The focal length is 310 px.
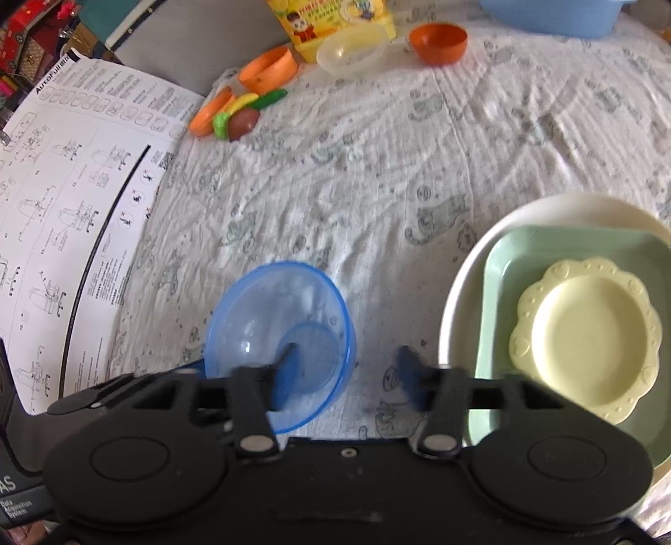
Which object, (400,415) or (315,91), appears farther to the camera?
(315,91)

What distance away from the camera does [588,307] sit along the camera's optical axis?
0.458 ft

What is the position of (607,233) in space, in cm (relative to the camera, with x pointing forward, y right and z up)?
(13.9, 15.8, 2.6)

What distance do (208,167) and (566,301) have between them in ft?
1.385

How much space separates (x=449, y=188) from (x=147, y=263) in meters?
0.378

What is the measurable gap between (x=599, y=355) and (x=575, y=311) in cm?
3.0

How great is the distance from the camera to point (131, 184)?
1.483 feet

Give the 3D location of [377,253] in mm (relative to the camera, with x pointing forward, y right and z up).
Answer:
(219, 21, 16)

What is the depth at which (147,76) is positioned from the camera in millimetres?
522

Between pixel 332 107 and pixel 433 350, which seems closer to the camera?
pixel 433 350

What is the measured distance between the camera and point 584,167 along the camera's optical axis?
17.5cm

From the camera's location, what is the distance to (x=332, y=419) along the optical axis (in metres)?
0.185

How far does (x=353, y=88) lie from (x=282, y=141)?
105 millimetres

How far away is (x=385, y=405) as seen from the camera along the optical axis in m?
0.176

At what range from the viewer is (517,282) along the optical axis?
0.543 ft

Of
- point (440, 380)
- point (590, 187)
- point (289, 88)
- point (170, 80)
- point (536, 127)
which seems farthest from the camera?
point (170, 80)

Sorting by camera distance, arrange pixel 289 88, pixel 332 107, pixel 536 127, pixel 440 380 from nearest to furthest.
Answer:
pixel 440 380 < pixel 536 127 < pixel 332 107 < pixel 289 88

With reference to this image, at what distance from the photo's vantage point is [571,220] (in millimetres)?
157

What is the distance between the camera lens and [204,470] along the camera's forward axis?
0.146 feet

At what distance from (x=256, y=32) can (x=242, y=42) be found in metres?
0.042

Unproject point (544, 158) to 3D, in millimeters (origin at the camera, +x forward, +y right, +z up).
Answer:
(192, 151, 91)

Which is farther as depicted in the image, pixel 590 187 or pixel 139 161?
pixel 139 161

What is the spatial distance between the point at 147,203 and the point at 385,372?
1.659 ft
